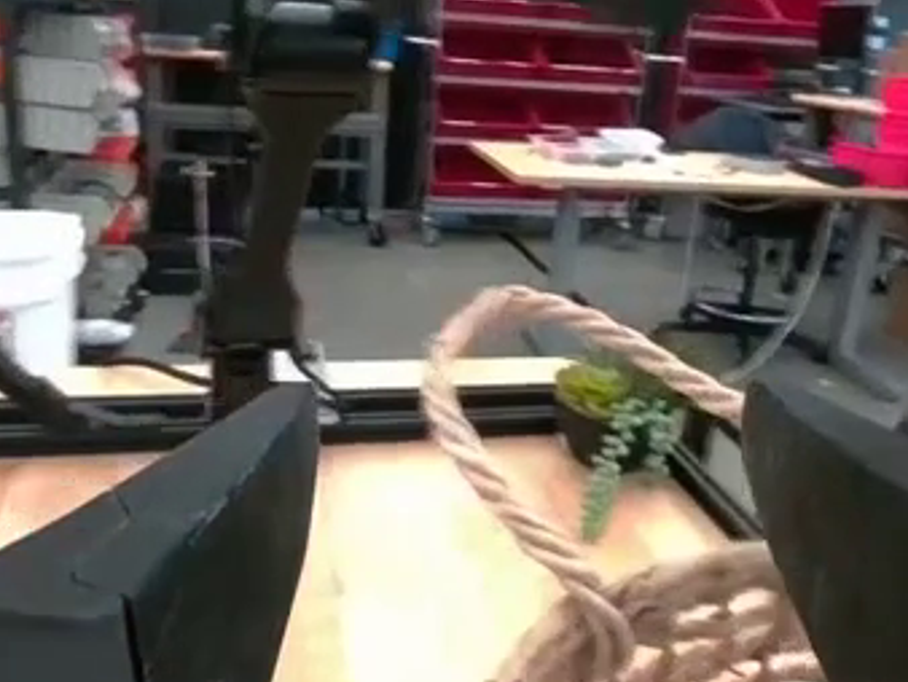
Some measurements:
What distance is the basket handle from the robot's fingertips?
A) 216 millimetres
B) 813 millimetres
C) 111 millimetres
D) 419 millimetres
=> A) 216 millimetres
